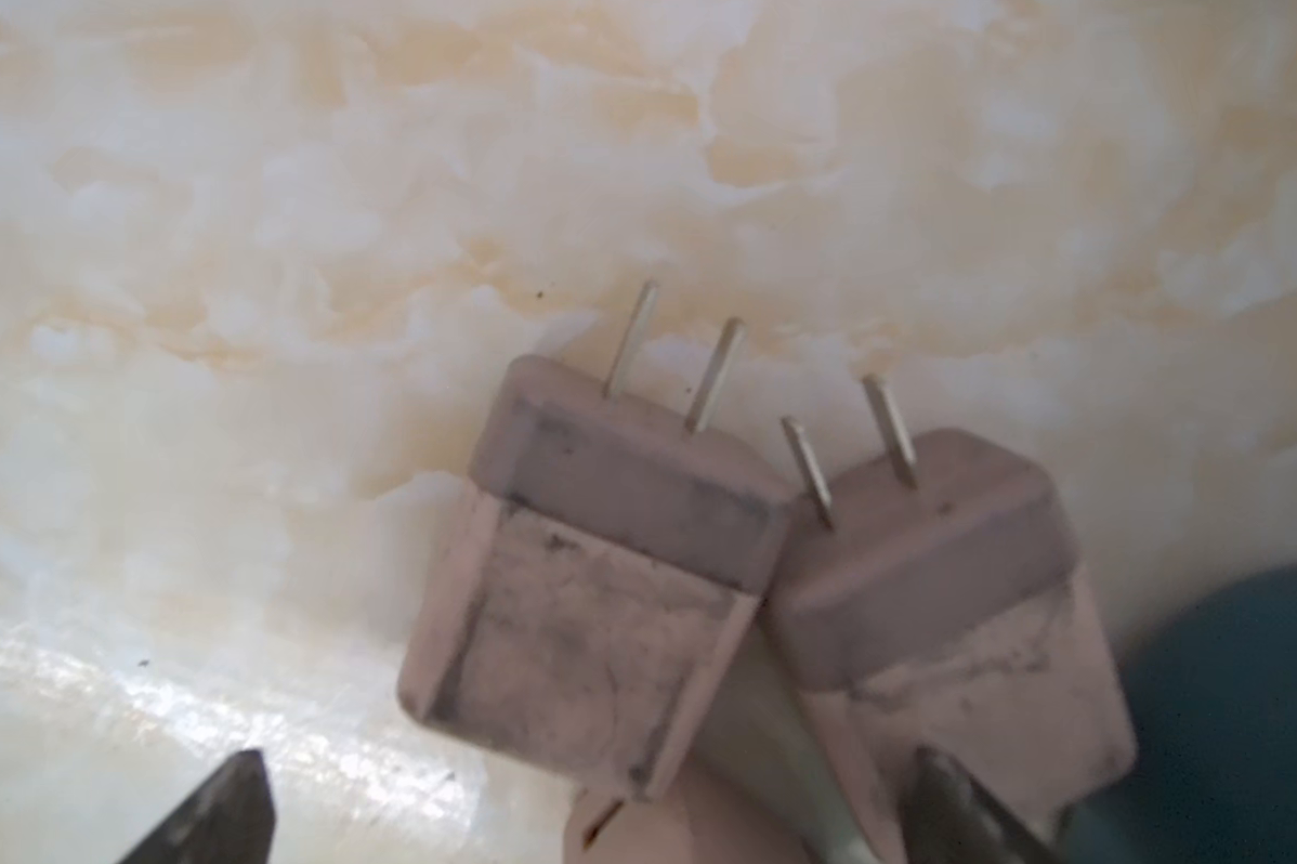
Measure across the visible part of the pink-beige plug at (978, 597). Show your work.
Physical size ≈ 3.9 cm
Opposite edges: (790, 671), (1080, 557)
Apparent size = √((1080 - 790)² + (671 - 557)²) = 312 px
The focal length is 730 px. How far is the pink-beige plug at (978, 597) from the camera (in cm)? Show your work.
Distance from the camera = focal length × physical size / apparent size = 730 × 3.9 / 312 = 9.1 cm
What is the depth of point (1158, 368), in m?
0.117
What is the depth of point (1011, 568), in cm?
9.2
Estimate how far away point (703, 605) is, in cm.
8.9
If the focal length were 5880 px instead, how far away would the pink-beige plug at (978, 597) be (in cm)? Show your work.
Distance from the camera = focal length × physical size / apparent size = 5880 × 3.9 / 312 = 73.5 cm
